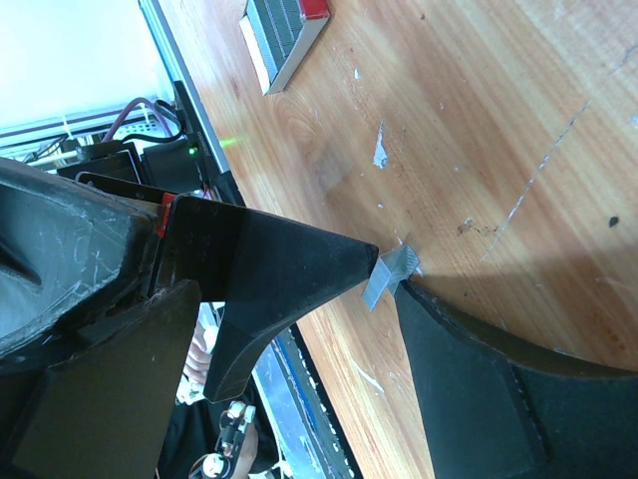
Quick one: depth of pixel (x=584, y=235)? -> Approx. 0.08 meters
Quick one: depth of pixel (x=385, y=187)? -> Approx. 0.14 meters
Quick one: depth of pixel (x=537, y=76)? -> Approx. 0.08 meters
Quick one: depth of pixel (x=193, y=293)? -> Approx. 0.14 meters
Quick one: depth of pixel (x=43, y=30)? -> Approx. 0.56 meters
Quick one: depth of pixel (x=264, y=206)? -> Approx. 0.30 meters
